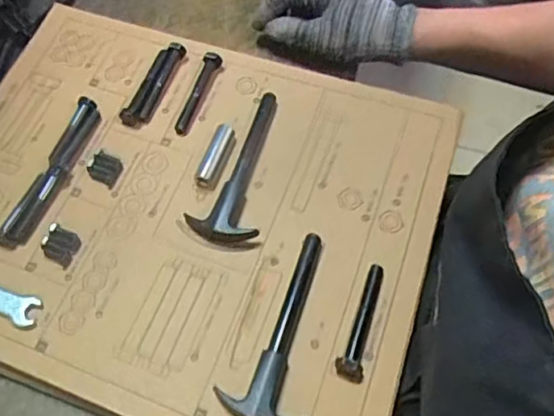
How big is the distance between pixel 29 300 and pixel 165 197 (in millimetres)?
116

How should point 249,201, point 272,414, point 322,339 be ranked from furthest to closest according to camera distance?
point 249,201 → point 322,339 → point 272,414

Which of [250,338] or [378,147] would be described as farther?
[378,147]

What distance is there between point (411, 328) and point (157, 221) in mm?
188

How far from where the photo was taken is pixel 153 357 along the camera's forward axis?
370 millimetres

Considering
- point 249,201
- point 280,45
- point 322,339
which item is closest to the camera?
point 322,339

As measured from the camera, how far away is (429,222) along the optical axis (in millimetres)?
412

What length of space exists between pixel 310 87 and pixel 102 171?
0.173 m

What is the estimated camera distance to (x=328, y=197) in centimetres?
42.2

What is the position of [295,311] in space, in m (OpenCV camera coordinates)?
(0.011, 0.067, 0.384)

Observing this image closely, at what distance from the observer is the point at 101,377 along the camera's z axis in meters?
0.361

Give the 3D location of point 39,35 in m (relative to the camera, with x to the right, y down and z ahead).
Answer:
(-0.201, -0.146, 0.470)

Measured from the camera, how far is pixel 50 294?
384 millimetres

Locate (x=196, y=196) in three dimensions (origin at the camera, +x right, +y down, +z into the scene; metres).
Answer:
(-0.060, -0.009, 0.420)

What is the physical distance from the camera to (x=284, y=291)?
1.287ft

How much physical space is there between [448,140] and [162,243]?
0.735 feet

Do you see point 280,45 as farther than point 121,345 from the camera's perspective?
Yes

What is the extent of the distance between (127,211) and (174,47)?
0.462ft

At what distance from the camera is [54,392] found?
1.198 ft

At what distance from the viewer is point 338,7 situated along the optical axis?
454 millimetres

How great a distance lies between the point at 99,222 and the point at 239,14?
0.769 ft

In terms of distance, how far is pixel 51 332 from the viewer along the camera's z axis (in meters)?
0.373

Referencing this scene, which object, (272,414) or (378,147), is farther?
(378,147)
